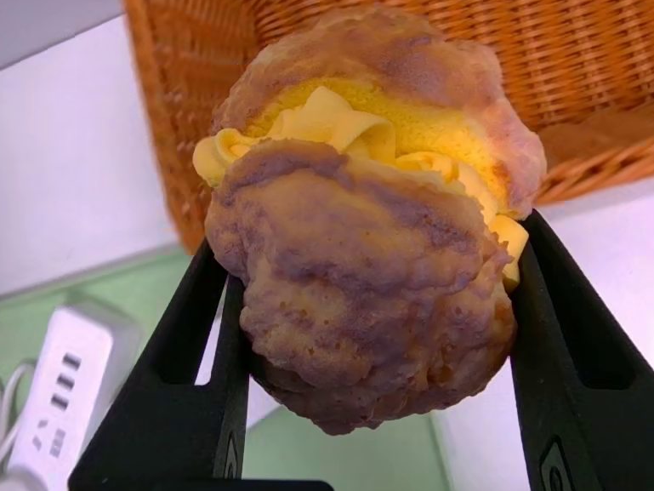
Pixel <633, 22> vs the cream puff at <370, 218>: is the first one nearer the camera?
No.

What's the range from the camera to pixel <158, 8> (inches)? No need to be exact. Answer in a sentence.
The estimated depth of pixel <158, 8> from the camera is 11 in.

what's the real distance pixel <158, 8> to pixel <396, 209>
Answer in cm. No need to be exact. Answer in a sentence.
The distance separating pixel <158, 8> and pixel <396, 209> is roughly 24 cm.

